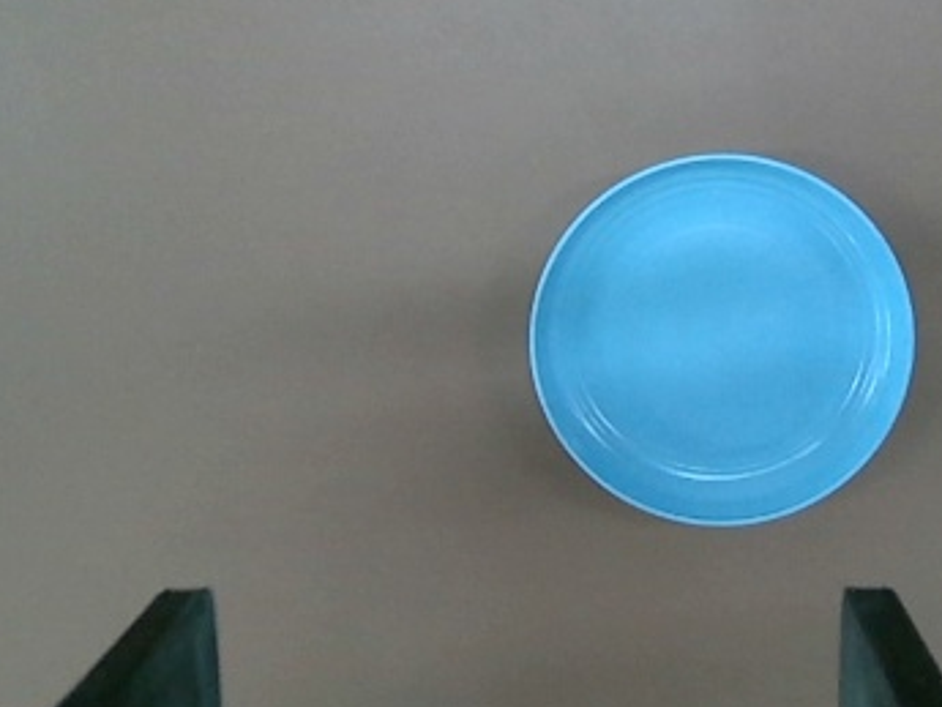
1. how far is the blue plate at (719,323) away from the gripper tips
40.7cm
